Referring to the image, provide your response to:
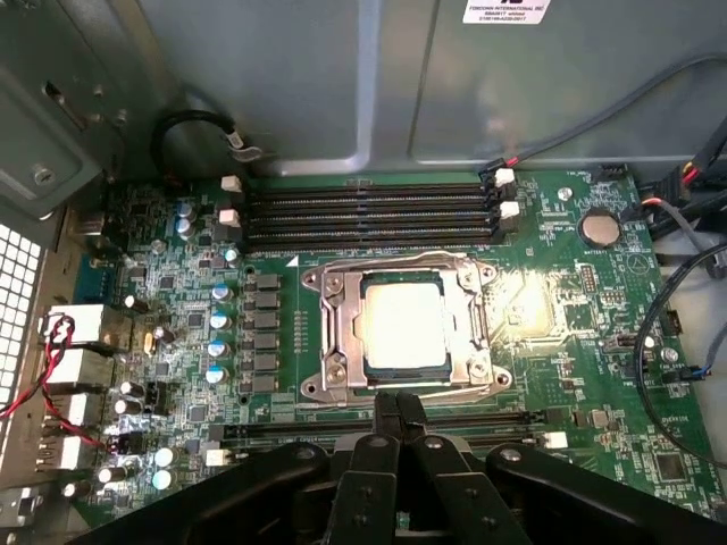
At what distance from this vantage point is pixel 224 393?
21.9 centimetres

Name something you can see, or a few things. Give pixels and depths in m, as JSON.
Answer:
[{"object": "socket", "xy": [402, 328], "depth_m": 0.224}]

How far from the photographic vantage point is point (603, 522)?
0.081 m

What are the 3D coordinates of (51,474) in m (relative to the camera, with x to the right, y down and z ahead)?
(-0.136, 0.086, 0.193)

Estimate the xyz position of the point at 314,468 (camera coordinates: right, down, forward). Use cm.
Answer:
(-1.1, 4.1, 9.6)

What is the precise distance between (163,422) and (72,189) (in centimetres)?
11.6

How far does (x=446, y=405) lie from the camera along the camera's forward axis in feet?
0.711

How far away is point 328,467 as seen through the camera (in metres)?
0.100

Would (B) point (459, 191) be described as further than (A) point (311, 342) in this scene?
Yes

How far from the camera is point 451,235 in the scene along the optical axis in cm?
24.7

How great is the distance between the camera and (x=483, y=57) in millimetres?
186

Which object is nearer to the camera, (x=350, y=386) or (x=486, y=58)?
(x=486, y=58)

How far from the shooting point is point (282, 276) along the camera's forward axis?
240 millimetres

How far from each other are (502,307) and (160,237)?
0.190 meters

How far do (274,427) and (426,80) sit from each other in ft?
0.572

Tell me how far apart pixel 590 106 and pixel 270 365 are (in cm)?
20.1

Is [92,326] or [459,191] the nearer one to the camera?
[92,326]

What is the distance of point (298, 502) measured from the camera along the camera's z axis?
94mm
